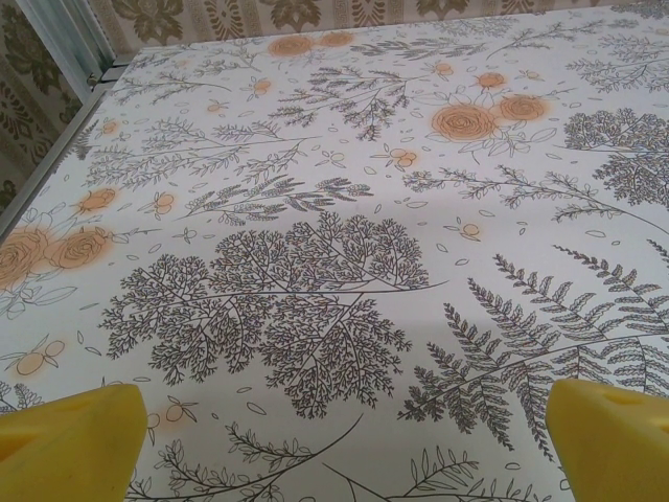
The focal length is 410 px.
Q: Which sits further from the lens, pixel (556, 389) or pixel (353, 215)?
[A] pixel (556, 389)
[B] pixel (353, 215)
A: B
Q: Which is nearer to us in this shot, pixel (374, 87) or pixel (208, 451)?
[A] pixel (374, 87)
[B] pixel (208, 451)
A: B
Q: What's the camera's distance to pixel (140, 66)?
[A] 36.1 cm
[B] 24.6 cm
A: A
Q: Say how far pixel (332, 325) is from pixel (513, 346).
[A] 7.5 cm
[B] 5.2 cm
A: A
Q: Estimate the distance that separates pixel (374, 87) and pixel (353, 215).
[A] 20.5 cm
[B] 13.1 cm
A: B
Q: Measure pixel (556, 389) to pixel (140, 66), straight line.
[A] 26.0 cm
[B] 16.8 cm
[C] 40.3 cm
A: C
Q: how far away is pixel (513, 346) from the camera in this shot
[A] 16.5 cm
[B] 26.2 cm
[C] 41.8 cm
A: A
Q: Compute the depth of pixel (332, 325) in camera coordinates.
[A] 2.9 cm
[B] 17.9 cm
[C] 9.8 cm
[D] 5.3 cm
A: B
